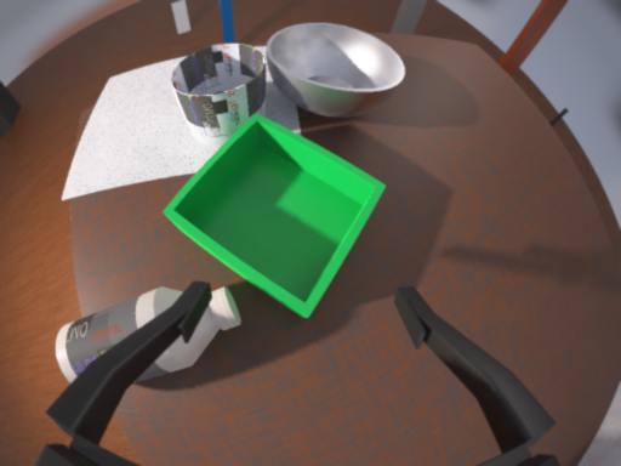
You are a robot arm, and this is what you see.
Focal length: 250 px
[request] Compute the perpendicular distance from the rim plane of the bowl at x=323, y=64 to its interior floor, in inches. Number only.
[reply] 2.7
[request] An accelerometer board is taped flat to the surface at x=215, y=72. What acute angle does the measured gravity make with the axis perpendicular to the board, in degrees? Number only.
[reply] 88
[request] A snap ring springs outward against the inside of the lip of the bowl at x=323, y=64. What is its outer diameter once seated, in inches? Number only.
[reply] 5.9
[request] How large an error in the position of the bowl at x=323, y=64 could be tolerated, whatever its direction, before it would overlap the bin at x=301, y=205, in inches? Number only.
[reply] 1.6
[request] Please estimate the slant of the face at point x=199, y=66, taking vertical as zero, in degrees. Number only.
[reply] 1
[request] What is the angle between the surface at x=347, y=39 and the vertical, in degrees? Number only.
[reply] 8
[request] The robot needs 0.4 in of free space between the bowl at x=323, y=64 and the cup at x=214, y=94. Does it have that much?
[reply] nope
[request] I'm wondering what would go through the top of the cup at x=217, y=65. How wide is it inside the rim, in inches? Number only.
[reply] 3.7
